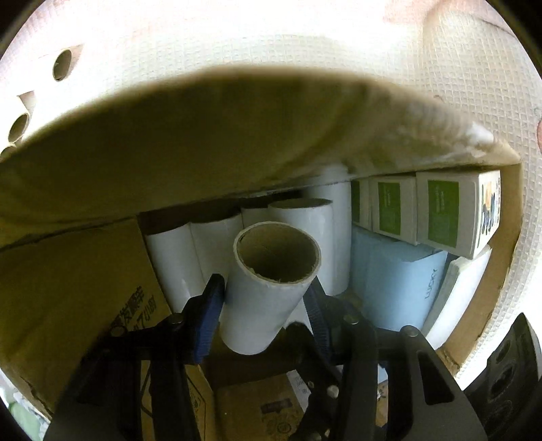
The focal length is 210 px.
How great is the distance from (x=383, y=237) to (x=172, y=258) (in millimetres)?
169

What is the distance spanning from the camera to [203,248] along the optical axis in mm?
164

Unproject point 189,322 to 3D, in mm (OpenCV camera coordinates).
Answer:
(-32, 39, 75)

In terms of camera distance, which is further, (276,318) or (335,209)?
(335,209)

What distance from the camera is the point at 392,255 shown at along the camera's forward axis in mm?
120

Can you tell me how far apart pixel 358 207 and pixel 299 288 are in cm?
12.5

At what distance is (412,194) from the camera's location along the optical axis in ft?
0.378

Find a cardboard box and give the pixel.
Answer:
(102, 190)

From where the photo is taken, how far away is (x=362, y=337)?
2.45 inches

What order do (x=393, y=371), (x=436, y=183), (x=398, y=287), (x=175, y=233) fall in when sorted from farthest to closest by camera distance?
(x=175, y=233), (x=398, y=287), (x=436, y=183), (x=393, y=371)

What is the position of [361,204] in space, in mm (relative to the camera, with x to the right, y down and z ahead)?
(85, -20, 172)

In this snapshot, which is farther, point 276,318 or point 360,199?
point 360,199

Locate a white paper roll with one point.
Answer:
(268, 288)

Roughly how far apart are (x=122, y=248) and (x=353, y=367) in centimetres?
12.6

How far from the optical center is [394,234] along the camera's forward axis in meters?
0.139

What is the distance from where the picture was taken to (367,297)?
5.69 inches

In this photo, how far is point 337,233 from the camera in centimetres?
16.4

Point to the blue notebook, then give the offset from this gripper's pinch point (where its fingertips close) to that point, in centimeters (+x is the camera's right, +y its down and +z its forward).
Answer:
(400, 282), offset (8.8, 0.2, -1.7)

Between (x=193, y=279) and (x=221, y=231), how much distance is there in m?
0.050

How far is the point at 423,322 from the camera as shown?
4.98 inches
